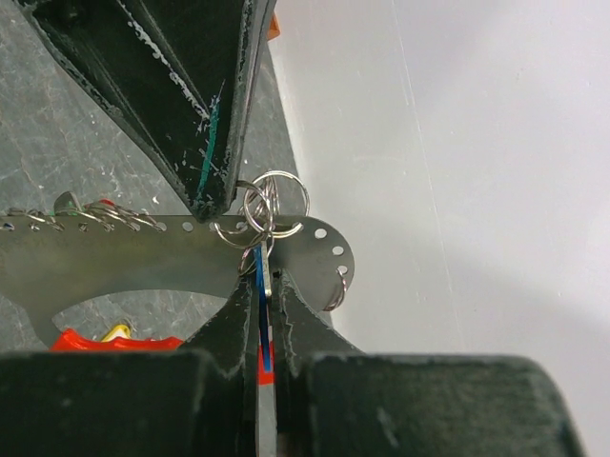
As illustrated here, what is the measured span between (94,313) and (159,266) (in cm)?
31.9

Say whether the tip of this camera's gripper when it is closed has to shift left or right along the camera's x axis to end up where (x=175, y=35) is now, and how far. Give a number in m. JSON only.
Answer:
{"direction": "left", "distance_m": 0.023}

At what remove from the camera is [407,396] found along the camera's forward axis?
0.108ft

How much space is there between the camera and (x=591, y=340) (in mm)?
649

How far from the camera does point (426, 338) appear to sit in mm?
780

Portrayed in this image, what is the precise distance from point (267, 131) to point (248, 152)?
76 mm

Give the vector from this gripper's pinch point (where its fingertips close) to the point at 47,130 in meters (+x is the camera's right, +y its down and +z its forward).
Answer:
(-0.260, -0.121, 0.265)

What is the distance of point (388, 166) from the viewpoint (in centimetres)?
75.2

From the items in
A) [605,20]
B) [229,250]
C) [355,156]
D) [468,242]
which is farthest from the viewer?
[355,156]

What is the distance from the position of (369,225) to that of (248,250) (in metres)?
0.653

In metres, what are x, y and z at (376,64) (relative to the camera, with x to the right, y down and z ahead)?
(0.123, -0.284, 0.723)

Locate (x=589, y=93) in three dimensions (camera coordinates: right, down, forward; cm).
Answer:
(38.8, -18.5, 59.3)

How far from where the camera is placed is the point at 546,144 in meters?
0.629

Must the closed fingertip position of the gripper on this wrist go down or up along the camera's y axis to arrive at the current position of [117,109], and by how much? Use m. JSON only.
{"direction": "up", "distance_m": 0.053}

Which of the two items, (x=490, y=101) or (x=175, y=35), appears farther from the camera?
(x=490, y=101)

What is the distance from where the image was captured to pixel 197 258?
0.164 meters

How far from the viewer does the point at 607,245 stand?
2.026 feet

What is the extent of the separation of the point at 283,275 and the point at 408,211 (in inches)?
25.39

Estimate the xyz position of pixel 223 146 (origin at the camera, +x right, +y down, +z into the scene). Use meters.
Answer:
(-0.026, -0.026, 0.130)

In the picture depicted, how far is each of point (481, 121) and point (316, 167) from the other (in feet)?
0.983

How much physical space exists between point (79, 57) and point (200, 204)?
0.185 ft

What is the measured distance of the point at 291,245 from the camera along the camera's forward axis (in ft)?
0.509

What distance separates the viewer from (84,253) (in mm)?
171

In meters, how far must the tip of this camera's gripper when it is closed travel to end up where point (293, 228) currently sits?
0.020

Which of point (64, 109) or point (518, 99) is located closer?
point (64, 109)

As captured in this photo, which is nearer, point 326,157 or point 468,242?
point 468,242

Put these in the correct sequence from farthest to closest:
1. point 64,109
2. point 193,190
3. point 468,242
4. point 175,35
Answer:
point 468,242, point 64,109, point 193,190, point 175,35
